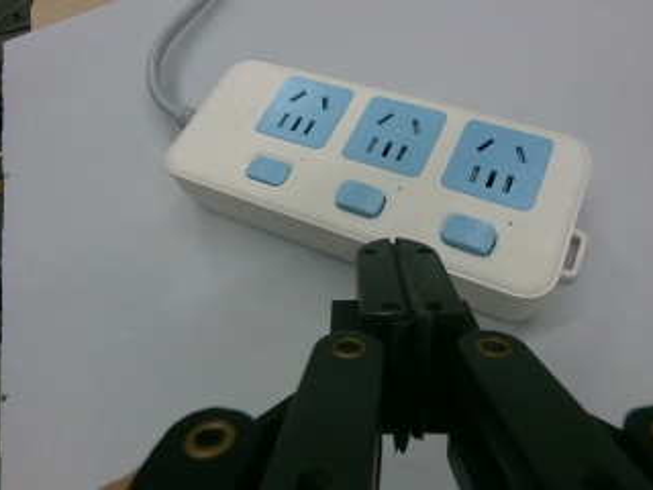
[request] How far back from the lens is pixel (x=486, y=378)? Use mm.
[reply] That's 64 mm.
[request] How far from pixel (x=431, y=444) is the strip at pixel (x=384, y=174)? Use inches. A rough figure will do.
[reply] Roughly 4 in in a straight line.
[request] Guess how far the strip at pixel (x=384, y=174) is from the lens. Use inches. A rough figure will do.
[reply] About 7 in.
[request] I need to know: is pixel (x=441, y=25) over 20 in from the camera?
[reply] No.
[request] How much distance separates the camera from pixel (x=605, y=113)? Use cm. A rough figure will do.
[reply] I'd say 20 cm.
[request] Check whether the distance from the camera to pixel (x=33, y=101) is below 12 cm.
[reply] No.
